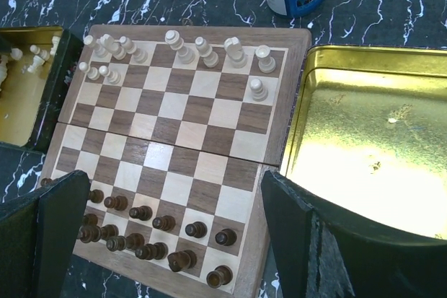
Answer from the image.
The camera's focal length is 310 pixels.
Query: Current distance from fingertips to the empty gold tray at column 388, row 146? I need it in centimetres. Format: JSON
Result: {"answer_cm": 22.7}
